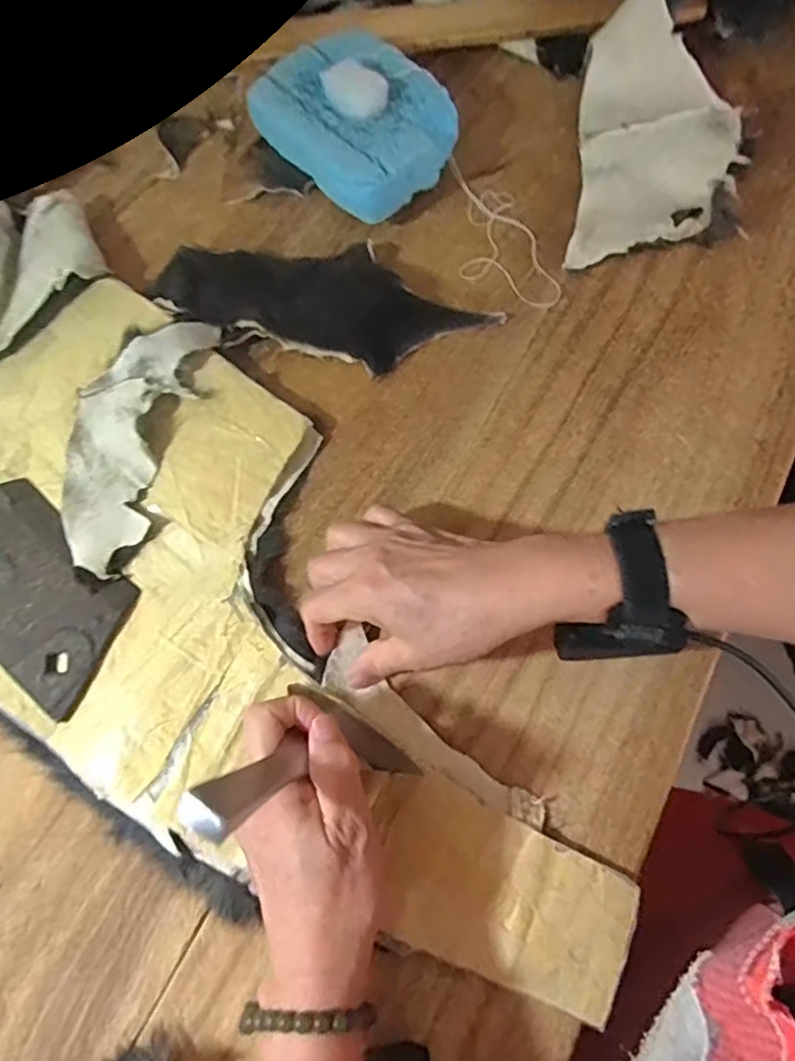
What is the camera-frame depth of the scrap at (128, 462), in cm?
44.1
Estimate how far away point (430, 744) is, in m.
0.371
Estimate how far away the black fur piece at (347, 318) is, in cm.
48.9
